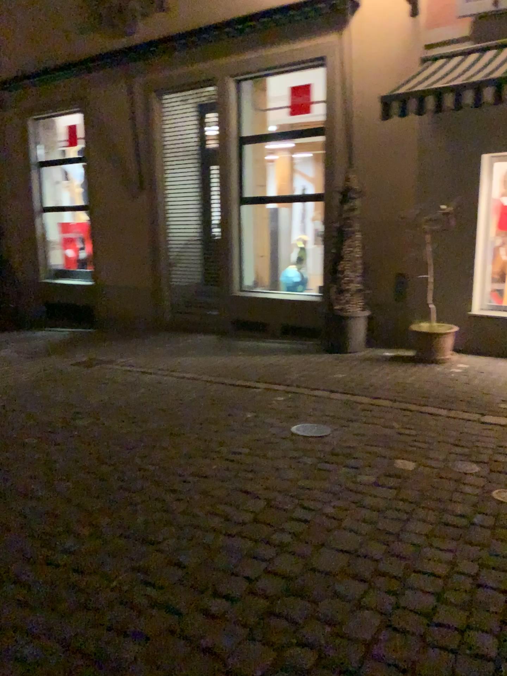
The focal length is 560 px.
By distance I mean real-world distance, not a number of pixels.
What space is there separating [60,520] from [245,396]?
92.4 inches

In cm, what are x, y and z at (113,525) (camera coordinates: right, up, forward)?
(-68, -95, 271)

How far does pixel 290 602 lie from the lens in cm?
213

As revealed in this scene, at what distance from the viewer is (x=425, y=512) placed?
289 centimetres

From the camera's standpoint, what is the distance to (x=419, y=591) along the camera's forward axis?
220 cm

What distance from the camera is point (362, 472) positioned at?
3373 mm

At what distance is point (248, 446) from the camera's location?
3818 millimetres

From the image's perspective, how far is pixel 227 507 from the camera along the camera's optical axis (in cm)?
291

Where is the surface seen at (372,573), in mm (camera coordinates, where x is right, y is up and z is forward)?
(500, -1011, 2324)

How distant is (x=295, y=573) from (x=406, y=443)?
1812 millimetres

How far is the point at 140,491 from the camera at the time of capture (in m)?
3.11

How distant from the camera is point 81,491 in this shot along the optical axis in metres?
3.11

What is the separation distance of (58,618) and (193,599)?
1.62 feet

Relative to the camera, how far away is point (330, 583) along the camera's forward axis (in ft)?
7.37

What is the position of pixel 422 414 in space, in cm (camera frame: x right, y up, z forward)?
(137, -68, 448)

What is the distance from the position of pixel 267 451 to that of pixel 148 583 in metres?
1.58
